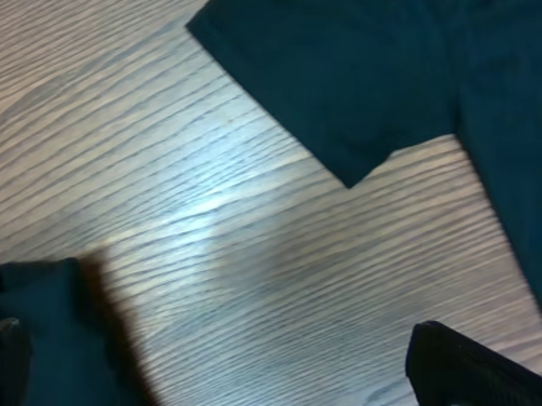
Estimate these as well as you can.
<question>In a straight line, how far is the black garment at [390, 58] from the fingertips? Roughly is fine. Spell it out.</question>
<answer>nine inches</answer>
